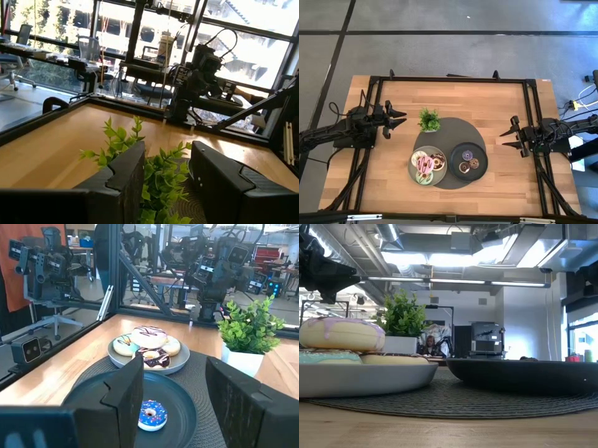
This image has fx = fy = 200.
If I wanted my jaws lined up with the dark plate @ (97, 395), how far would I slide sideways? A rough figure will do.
It's 3cm to the left.

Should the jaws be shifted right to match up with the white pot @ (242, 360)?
yes

